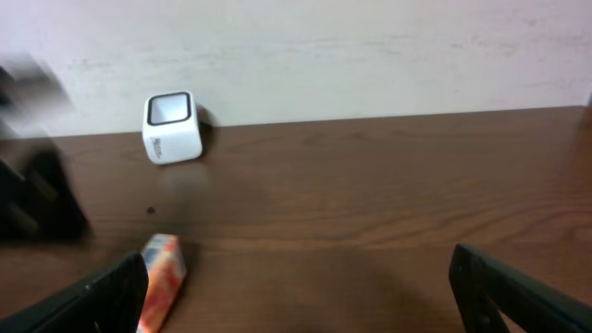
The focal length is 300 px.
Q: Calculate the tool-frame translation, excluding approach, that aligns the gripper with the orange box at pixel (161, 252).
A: 11.4 cm to the left, then 10.4 cm down
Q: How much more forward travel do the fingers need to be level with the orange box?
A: ~12.9 cm
